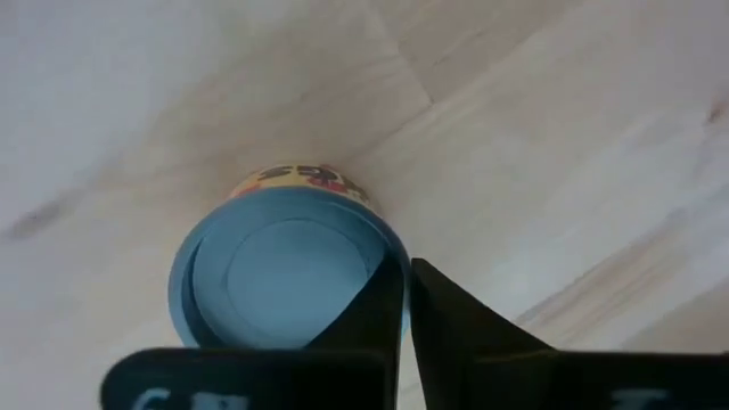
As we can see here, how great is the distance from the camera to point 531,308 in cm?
14.8

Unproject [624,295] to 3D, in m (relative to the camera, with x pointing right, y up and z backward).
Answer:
(0.106, -0.036, -0.150)

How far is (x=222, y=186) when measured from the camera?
11.8cm

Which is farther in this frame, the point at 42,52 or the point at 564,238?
the point at 564,238

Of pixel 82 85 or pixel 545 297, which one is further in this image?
pixel 545 297

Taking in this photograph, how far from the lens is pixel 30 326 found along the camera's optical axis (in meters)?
0.130

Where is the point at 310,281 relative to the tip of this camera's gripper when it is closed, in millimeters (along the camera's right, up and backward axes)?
(-28, -4, -6)

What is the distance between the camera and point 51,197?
0.114 m

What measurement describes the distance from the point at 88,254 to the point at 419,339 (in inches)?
4.43

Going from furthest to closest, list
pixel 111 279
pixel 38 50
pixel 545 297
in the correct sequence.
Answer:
pixel 545 297
pixel 111 279
pixel 38 50

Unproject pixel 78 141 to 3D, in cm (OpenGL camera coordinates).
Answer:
(-8.7, 2.0, -10.9)

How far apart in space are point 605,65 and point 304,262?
0.370 feet

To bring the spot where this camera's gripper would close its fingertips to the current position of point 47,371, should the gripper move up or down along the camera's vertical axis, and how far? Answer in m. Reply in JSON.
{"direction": "down", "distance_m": 0.042}

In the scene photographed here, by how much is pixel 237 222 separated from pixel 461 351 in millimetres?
76

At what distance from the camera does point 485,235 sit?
0.438 feet

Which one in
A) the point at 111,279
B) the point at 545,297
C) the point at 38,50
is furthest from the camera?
the point at 545,297

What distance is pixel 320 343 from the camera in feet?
0.197

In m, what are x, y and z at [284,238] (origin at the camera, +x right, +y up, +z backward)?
(-0.025, -0.009, -0.112)

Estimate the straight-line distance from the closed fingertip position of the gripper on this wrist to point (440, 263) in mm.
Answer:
31

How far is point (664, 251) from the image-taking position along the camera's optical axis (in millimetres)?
144

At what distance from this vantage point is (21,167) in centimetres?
11.0

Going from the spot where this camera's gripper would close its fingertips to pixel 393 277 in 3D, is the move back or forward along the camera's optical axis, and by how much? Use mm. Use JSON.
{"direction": "back", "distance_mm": 18}

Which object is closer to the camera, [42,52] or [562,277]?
[42,52]

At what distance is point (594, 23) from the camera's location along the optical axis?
0.361 ft

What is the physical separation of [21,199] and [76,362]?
2.56 inches

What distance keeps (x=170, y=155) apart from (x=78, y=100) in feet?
0.092

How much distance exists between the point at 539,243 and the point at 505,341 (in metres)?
0.087
